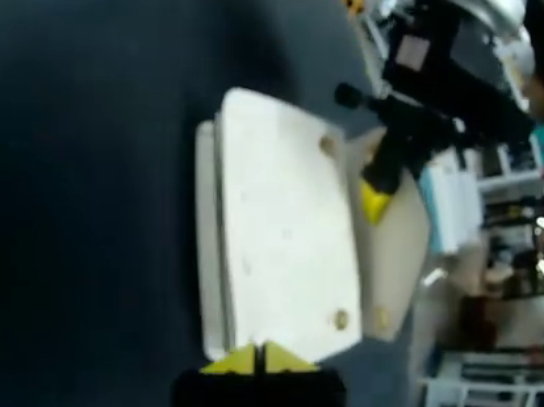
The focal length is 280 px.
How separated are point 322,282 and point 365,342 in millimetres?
216

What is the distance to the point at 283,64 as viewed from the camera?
0.336 meters

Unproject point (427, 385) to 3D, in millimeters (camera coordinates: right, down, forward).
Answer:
(1971, 2147, 2509)

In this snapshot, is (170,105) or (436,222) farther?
(436,222)

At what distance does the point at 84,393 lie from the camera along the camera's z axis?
0.405 ft

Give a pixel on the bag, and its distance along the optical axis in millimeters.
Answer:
(279, 227), 191 millimeters

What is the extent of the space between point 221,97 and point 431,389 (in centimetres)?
390.8

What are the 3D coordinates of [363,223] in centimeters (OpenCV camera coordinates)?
(8.5, 1.8, 25.2)

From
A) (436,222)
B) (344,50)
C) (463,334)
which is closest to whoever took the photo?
(344,50)

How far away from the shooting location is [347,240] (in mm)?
234

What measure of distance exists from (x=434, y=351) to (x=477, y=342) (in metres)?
0.748

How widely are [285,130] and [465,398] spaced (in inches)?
143.23

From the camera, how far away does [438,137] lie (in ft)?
0.590

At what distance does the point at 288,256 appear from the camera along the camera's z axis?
0.191 m

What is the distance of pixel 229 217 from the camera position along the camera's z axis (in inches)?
6.64

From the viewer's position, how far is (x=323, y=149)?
24.3cm

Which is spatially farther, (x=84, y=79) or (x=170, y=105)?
(x=170, y=105)

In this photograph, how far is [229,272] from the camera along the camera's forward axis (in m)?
0.161
